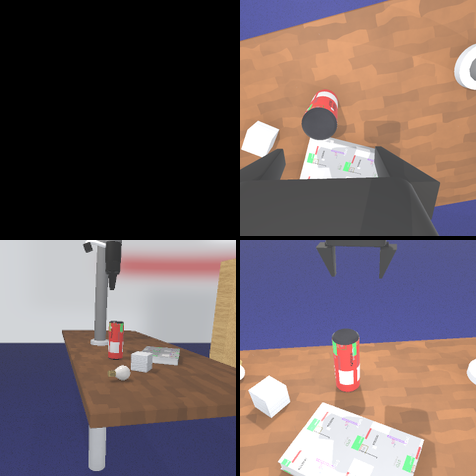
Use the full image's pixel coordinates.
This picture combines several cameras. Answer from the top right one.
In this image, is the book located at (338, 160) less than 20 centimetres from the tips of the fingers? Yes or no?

no

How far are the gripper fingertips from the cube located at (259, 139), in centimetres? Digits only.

26.1

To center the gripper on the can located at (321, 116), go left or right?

left

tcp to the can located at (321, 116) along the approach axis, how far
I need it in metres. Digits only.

0.108

